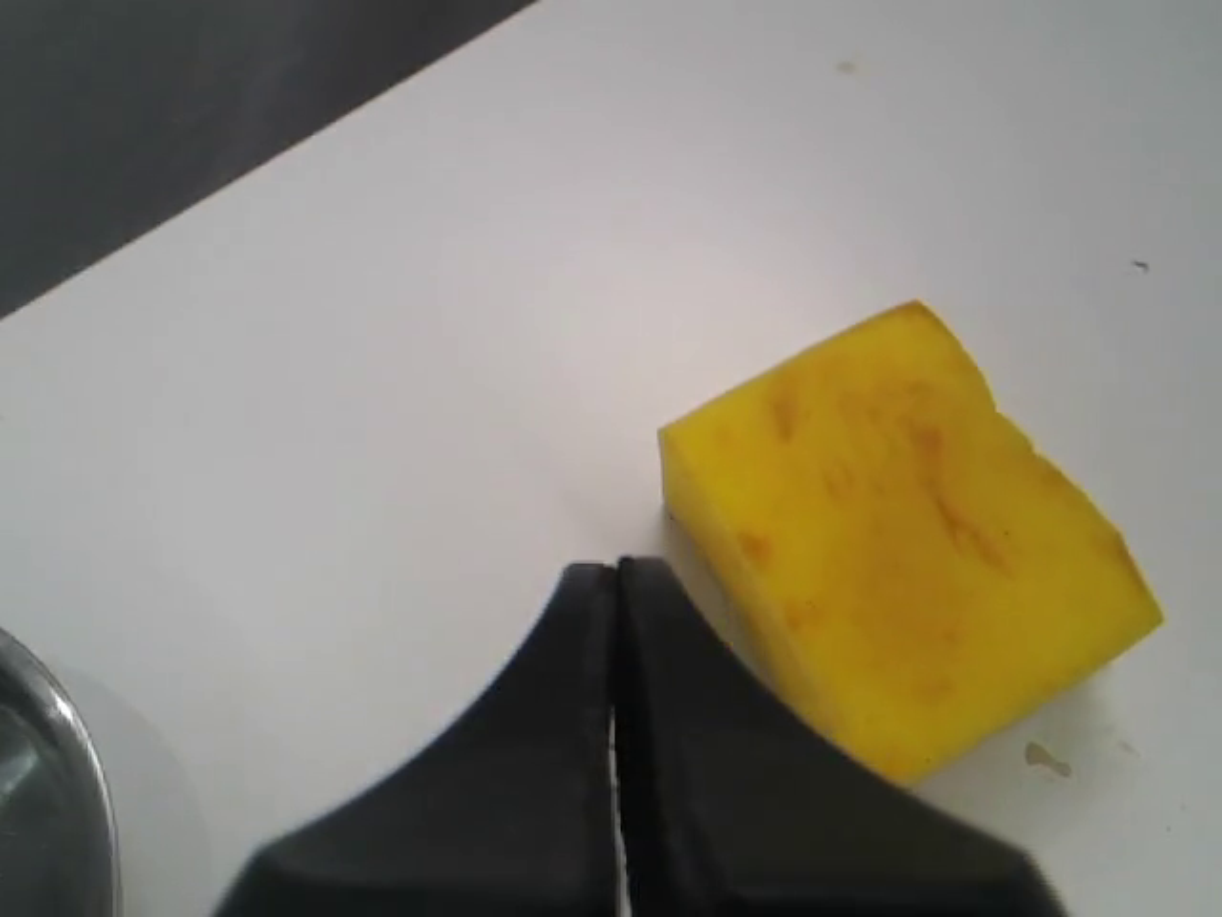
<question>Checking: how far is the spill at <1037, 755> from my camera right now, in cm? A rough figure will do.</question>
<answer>It's about 30 cm away.</answer>
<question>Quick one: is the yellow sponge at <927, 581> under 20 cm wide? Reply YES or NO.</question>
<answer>YES</answer>
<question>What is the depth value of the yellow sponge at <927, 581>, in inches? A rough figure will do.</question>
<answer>The camera is 11 in from the yellow sponge at <927, 581>.</answer>
